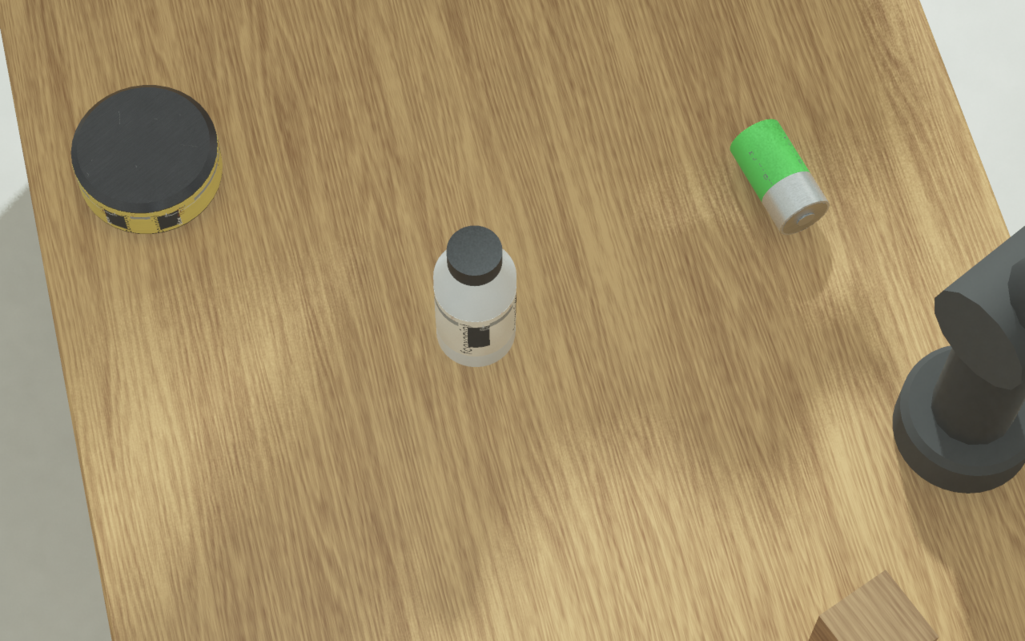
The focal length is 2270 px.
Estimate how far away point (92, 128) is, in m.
1.319
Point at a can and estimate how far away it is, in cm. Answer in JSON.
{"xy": [146, 159], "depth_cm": 131.1}
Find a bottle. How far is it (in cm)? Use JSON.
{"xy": [475, 298], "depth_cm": 122.4}
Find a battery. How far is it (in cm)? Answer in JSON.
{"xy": [779, 176], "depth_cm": 131.2}
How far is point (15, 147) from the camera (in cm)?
209.2
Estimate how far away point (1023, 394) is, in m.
1.187
